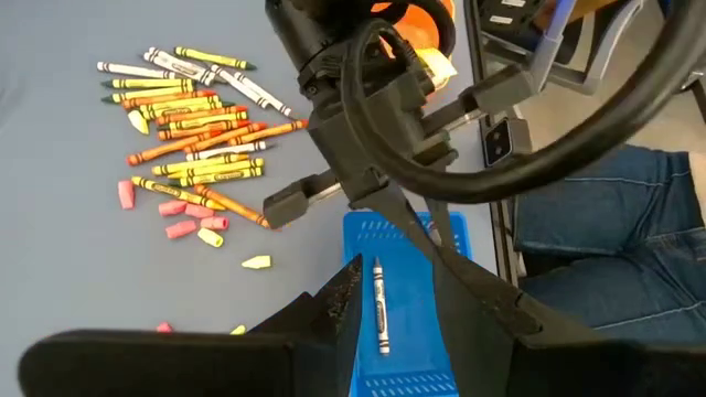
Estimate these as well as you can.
Measured from the camera, the blue tray @ 402,287 is 0.352 m away.
Measured from the camera, the point at 545,279 is 0.579 m away.
Measured from the camera, the point at 505,326 is 0.062 m away.
Measured from the camera, the point at 560,121 is 1.498 m away.
